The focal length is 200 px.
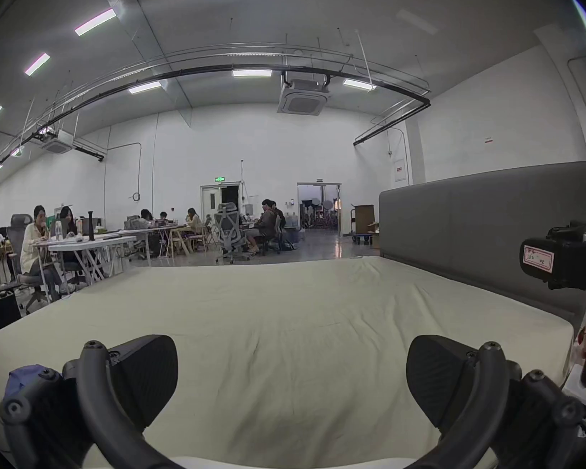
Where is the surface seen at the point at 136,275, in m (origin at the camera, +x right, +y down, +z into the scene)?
(-1.023, 0.268, 1.058)

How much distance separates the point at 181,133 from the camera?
621.2 cm

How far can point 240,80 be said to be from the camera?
16.875ft

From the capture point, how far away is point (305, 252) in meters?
4.786

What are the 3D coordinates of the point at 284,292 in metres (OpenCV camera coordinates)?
(-0.037, 0.253, 0.869)

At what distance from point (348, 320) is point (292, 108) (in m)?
4.581

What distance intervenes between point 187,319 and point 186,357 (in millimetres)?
214

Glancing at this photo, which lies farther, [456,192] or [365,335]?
[456,192]

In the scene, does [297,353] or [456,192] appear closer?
[297,353]

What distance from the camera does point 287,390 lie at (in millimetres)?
314

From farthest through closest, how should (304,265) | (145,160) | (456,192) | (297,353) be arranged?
(145,160) > (304,265) > (456,192) > (297,353)

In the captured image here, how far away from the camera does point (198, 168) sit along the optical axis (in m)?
6.472

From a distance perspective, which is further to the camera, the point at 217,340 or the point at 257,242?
the point at 257,242

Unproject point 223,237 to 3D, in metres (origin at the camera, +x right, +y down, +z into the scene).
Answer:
(-1.326, 0.050, 3.750)

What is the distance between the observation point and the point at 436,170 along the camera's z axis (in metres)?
5.846

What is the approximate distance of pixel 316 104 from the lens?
151.18 inches

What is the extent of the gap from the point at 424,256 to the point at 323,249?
4067 millimetres

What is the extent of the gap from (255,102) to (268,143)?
71.20 inches

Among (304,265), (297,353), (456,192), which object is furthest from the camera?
(304,265)

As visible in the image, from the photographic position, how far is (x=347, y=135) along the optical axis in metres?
7.368

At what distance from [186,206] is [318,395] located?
7360mm

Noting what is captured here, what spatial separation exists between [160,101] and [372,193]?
8849mm

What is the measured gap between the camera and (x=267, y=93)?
603.6cm
